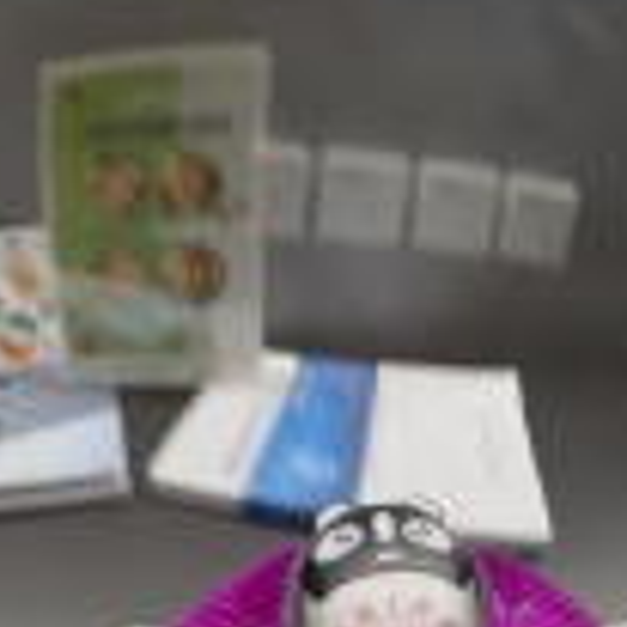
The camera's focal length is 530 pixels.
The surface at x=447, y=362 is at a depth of 0.625 meters.
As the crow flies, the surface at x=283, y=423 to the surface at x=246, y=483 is 0.086 meters.
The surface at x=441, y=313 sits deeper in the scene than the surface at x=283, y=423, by 0.152 meters.
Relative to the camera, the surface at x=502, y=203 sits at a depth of 0.558 meters.
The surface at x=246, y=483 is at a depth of 0.372 meters.
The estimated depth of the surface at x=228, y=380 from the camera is 0.514 meters.
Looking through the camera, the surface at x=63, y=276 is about 0.482 meters away.
